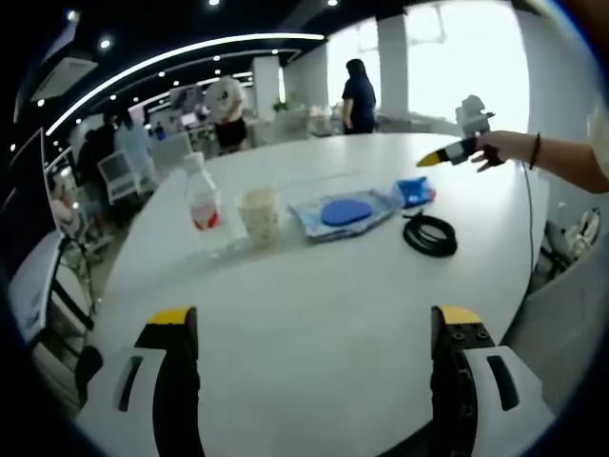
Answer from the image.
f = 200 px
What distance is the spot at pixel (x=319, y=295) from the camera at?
25.3 cm
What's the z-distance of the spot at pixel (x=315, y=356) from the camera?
18.2 cm
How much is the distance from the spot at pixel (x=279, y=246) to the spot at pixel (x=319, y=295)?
12.4 cm
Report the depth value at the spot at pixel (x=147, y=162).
174.2 cm
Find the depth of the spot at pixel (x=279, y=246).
34.1 cm
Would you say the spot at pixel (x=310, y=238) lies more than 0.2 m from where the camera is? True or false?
true
